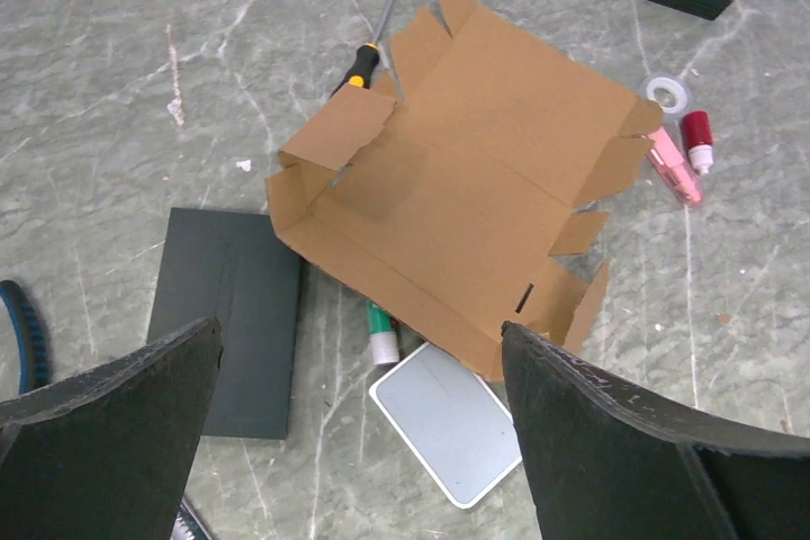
Bucketing x into two bins where bin 0 is the right half, which does the tape roll fall in, column 1 or column 0?

column 0

Facing the lens head-on, would the tape roll be off to your right or left?

left

